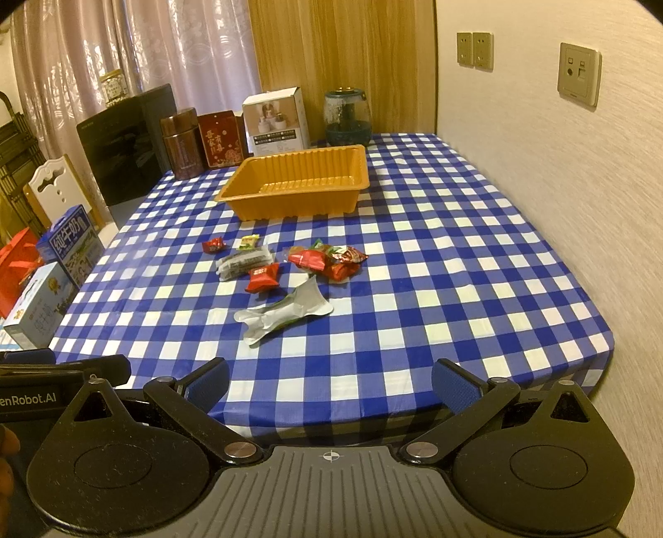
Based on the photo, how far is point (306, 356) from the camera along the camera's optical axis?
0.337 m

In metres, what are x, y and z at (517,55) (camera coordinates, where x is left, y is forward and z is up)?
(-0.337, 0.365, 0.418)

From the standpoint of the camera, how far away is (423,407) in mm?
277

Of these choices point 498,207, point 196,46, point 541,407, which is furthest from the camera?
point 196,46

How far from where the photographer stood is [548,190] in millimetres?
412

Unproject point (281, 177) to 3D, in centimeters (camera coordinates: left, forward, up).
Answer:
(11.3, 67.1, 24.9)

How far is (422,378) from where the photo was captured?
0.984 feet

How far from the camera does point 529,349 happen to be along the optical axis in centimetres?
30.0

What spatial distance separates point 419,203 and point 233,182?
1.199 feet

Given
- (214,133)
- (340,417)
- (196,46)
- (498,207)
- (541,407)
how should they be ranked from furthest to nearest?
(196,46)
(214,133)
(498,207)
(340,417)
(541,407)

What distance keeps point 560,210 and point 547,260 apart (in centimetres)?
8.9

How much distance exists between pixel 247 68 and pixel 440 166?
1296 mm

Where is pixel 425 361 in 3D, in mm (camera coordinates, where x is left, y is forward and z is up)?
(-100, 313, -80)

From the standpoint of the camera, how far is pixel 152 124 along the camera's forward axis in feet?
2.748

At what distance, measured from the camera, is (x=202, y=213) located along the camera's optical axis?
0.614 metres

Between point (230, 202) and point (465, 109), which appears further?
point (465, 109)

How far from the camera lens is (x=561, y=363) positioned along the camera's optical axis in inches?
10.90

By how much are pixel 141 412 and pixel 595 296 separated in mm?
509

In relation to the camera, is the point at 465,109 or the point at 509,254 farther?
the point at 465,109

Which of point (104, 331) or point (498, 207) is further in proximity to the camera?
point (498, 207)

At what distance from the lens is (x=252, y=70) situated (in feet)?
4.324

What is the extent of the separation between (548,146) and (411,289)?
0.346 metres

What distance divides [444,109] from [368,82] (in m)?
0.235
